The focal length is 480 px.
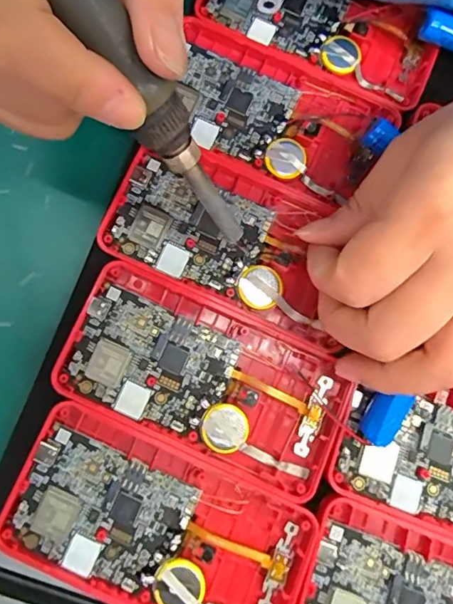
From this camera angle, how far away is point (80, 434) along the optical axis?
8.03 inches

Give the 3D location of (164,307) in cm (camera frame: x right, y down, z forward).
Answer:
(-2.8, 0.2, 21.2)

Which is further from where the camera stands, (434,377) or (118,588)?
(118,588)

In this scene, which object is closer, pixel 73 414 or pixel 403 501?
pixel 73 414

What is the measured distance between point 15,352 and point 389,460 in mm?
173

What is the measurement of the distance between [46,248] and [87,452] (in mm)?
95

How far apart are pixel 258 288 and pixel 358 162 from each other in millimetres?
83

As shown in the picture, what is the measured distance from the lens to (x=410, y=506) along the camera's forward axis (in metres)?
0.223

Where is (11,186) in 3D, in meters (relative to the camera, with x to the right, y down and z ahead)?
(-0.107, -0.057, 0.223)

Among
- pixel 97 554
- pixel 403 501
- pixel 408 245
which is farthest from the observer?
pixel 403 501

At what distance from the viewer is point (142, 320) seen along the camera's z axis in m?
0.211

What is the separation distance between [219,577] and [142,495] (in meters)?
0.049

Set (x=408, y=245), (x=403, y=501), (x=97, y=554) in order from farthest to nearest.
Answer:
(x=403, y=501) → (x=97, y=554) → (x=408, y=245)

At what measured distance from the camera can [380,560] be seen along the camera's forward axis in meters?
0.220

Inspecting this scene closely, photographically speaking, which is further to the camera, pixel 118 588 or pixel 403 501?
pixel 403 501

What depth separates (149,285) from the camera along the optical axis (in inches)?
8.37

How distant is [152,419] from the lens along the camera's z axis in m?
0.209

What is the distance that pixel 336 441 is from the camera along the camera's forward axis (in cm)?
21.8

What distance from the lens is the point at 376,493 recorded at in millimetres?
221

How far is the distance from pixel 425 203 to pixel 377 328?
46mm

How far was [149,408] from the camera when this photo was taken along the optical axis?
0.685ft

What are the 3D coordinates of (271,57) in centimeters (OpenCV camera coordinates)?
(2.3, -12.3, 23.0)

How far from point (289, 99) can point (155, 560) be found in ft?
0.702
